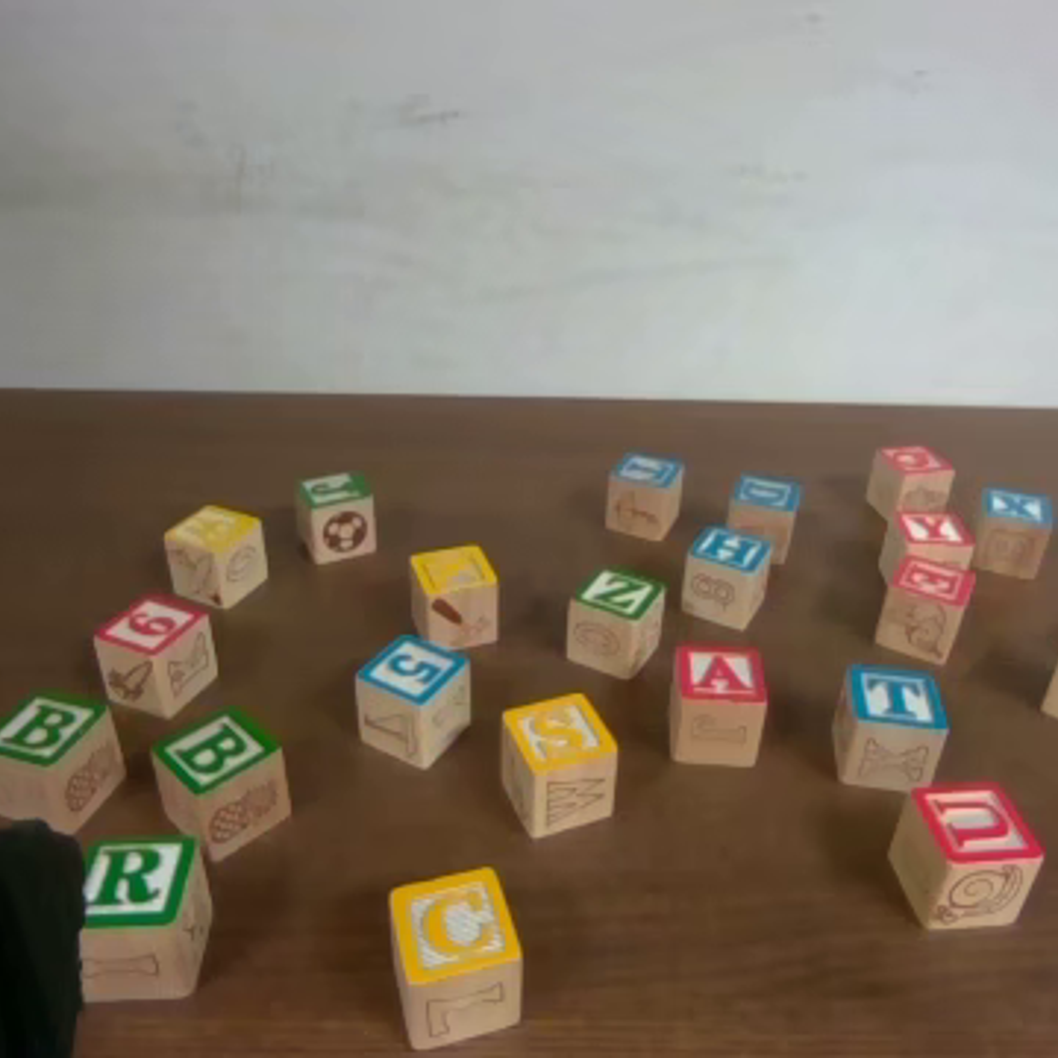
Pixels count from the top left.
**What's the minimum gripper opening that fits around the cube? Report lengths in inches.**
About 1.3 inches

